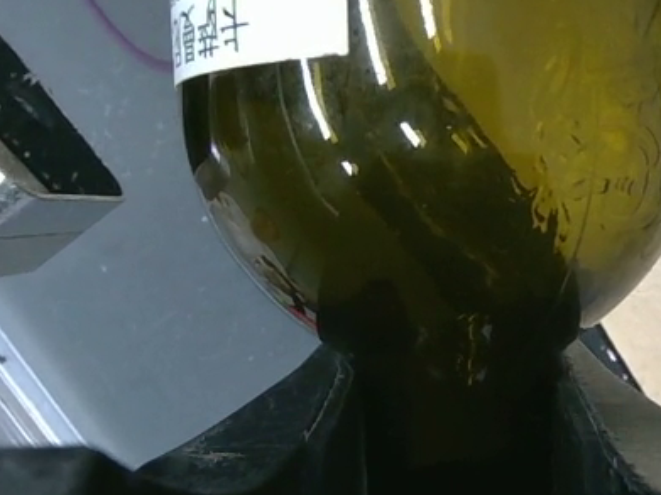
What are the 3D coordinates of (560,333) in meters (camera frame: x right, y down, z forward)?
(0.032, 0.012, 0.100)

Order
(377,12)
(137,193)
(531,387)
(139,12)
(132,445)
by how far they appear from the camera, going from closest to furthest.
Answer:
(377,12), (531,387), (139,12), (137,193), (132,445)

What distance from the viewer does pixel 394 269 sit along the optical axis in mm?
95

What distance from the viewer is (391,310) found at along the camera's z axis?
0.323 feet

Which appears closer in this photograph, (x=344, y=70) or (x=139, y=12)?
(x=344, y=70)

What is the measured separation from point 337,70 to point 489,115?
0.018 metres

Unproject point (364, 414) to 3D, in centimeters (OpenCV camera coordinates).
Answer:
(0.5, 2.5, 11.1)

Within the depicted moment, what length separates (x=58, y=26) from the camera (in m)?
0.546

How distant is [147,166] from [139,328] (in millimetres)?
151

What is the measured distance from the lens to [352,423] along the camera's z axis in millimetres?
111

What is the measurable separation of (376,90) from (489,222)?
0.068ft

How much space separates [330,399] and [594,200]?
46 mm

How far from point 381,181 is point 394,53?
16mm

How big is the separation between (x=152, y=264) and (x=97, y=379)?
0.511 ft

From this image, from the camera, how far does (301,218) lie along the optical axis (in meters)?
0.098

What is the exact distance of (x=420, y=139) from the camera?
8.5 centimetres

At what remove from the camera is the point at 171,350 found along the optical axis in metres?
0.627

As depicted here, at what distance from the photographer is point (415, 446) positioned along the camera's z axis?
105mm

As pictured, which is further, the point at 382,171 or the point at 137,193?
the point at 137,193

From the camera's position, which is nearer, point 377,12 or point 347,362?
point 377,12

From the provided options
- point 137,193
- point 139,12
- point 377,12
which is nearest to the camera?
point 377,12

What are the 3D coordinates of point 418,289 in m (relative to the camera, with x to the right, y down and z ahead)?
(0.012, 0.005, 0.095)

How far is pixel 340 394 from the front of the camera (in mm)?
108
